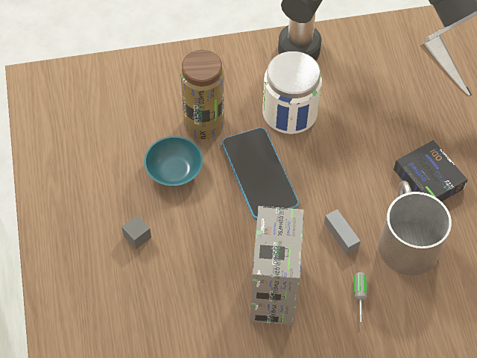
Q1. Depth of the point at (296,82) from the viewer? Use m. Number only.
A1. 1.39

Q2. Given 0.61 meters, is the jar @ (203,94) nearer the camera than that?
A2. no

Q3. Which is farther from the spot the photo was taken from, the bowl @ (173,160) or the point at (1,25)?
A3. point at (1,25)

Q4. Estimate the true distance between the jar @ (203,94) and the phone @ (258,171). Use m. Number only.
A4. 0.15

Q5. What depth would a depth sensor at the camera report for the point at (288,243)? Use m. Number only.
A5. 1.21

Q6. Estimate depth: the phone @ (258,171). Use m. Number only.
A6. 1.43

